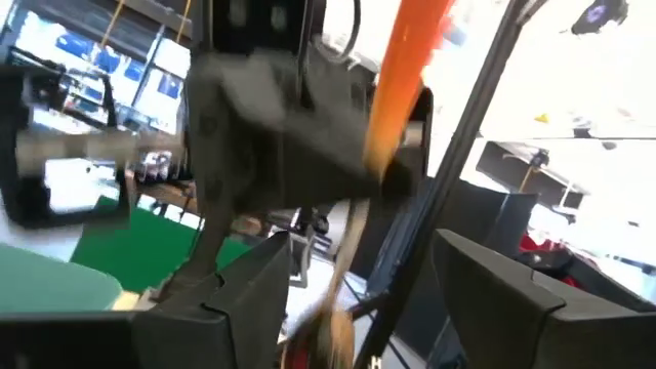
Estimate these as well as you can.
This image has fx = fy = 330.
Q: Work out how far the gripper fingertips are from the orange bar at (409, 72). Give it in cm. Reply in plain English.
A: Measured from the fingertips, the orange bar at (409, 72) is 6.1 centimeters away.
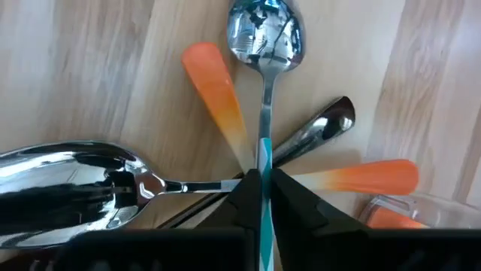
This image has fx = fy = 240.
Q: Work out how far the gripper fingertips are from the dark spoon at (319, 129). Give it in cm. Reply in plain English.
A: Measured from the fingertips, the dark spoon at (319, 129) is 3.3 centimeters away.
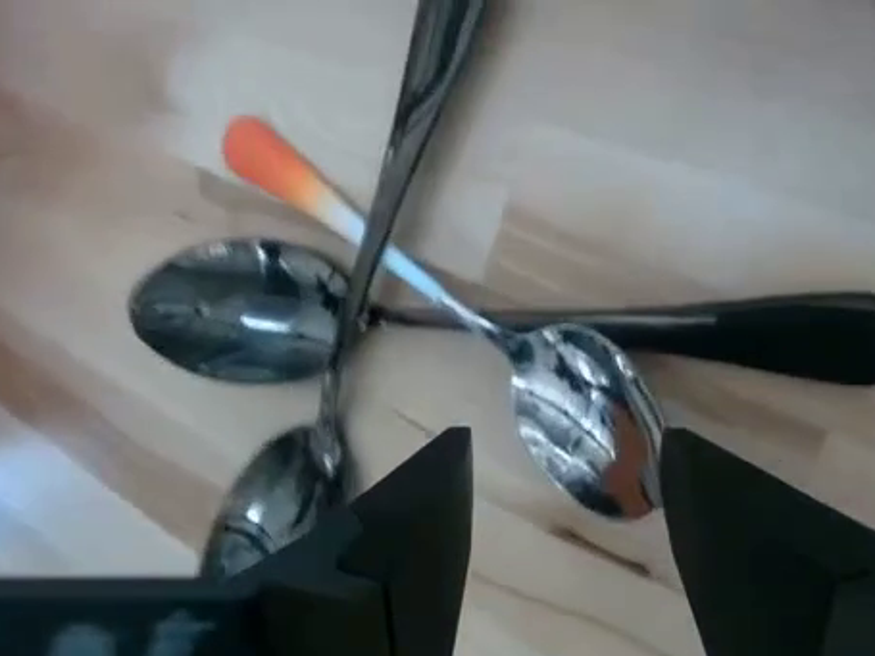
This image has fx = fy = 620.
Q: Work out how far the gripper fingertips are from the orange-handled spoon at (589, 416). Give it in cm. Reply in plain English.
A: Measured from the fingertips, the orange-handled spoon at (589, 416) is 3.1 centimeters away.
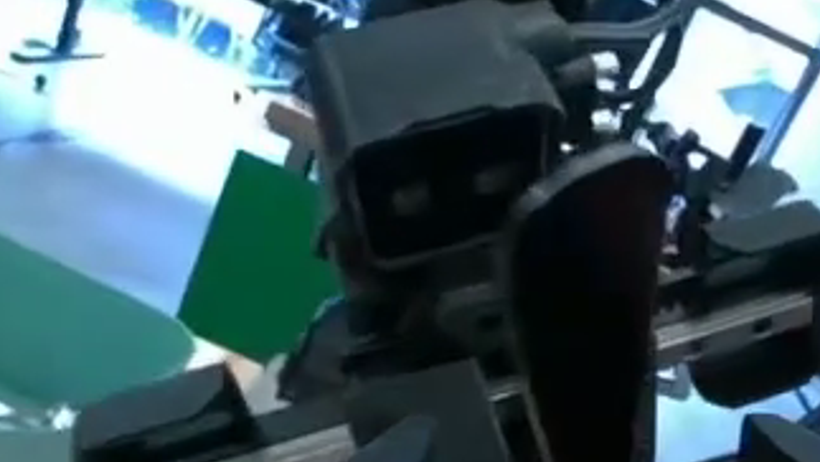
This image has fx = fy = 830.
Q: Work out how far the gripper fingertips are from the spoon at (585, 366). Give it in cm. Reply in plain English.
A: Measured from the fingertips, the spoon at (585, 366) is 2.0 centimeters away.
